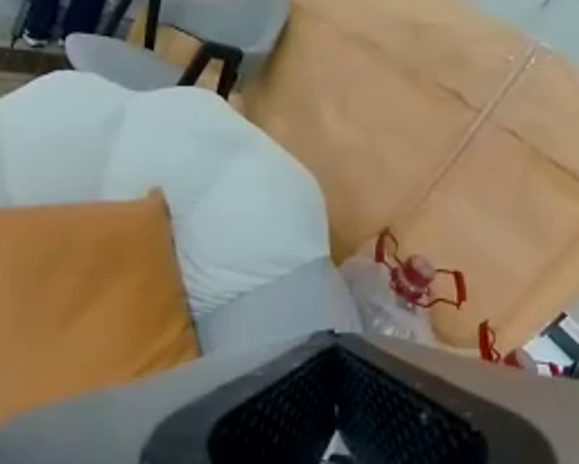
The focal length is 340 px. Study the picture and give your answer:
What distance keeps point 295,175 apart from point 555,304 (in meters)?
0.62

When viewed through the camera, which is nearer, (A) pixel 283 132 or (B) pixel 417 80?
(B) pixel 417 80

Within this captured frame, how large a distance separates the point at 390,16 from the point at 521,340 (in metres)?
0.86

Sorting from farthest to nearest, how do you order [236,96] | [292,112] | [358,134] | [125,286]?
1. [236,96]
2. [292,112]
3. [358,134]
4. [125,286]

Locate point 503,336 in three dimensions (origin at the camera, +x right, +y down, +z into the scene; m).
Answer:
(0.483, 0.260, 0.703)

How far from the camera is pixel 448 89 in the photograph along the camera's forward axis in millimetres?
681

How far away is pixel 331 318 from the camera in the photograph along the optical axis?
1.749 ft

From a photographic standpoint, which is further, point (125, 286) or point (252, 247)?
point (252, 247)

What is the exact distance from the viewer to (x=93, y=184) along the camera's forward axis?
0.60 meters

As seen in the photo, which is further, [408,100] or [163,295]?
[408,100]

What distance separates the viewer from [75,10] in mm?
1135

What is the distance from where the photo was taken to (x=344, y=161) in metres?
0.92

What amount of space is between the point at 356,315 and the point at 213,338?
0.776 feet

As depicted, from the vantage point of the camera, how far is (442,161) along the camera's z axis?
73.5cm

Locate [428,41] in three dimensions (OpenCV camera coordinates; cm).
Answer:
(32.8, -44.7, 68.1)

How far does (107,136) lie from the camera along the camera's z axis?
1.926ft

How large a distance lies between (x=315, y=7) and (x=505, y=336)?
102.3 centimetres

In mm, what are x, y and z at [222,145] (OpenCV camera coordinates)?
(-122, -151, 597)

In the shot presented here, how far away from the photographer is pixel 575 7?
1.889ft

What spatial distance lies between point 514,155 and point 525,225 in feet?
0.51

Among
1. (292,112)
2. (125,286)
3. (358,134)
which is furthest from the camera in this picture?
(292,112)

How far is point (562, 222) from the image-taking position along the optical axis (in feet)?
1.92

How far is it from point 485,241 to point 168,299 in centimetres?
65.5
